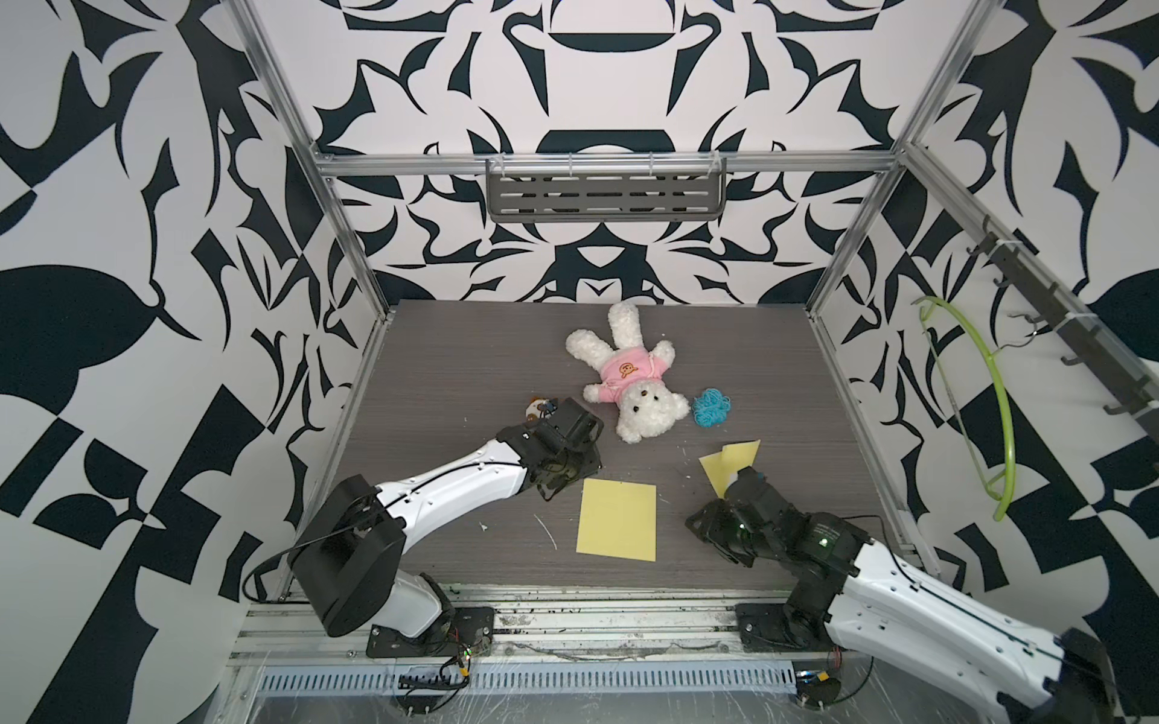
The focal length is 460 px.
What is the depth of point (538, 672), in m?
0.718
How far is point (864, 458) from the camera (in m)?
0.972
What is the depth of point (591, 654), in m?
0.736
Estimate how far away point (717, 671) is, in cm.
72.5
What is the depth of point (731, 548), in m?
0.692
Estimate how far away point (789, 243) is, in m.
1.122
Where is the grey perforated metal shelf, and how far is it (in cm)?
(567, 188), 96.8 cm
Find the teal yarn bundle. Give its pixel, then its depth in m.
(711, 409), 1.000 m
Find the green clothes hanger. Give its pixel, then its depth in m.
(989, 488), 0.689 m
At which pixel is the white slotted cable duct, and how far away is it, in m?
(638, 676), 0.717 m
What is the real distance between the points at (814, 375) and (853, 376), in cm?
10.6
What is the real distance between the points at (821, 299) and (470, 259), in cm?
92.8
